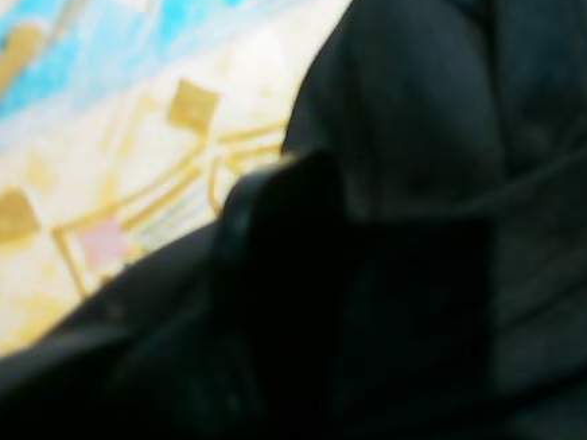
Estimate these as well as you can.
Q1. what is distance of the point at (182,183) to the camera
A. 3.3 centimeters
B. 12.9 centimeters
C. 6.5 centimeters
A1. B

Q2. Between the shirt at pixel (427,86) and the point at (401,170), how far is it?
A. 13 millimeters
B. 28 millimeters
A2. A

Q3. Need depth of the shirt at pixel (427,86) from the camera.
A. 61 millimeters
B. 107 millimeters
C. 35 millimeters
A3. B

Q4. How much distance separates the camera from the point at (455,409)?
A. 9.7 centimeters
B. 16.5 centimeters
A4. A

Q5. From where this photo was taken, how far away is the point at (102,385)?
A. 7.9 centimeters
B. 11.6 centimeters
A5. A

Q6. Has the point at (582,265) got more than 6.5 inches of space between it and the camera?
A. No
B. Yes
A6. A

